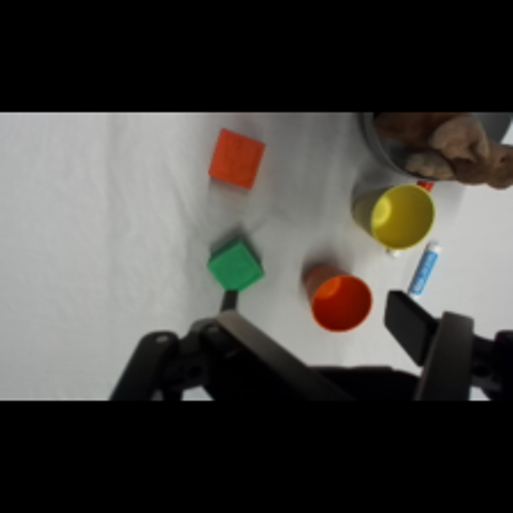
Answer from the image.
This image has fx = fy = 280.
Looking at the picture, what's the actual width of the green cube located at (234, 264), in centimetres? 6
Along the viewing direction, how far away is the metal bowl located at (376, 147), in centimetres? 35
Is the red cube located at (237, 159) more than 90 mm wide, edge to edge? nope
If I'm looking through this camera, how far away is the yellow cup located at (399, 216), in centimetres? 40
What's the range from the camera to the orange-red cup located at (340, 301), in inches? 16
